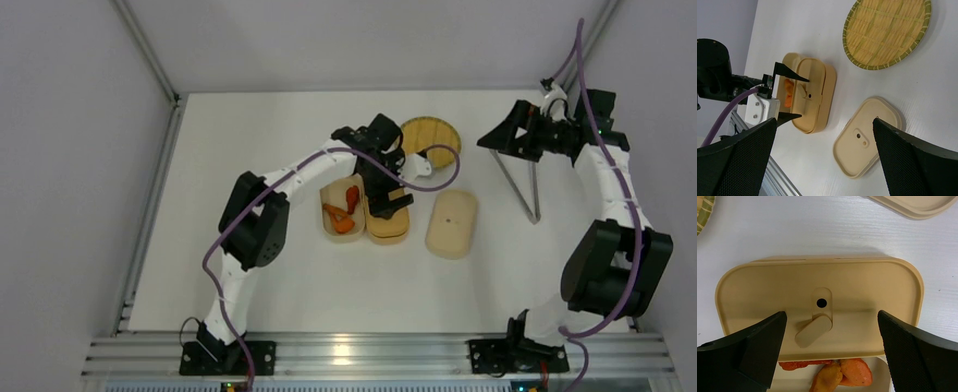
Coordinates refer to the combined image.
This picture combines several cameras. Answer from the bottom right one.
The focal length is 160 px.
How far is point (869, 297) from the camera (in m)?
0.149
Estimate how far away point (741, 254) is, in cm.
17.9
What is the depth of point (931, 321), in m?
0.214
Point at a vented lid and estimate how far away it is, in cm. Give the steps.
Pixel: (819, 281)
Opposite edges: (718, 313), (922, 302)
Size in the image = √((922 − 718)² + (313 − 302)²) = 204 px
Real size ≈ 18.9 cm
Depth = focal length × real size ÷ size in the image = 160 × 18.9 ÷ 204 = 14.8 cm
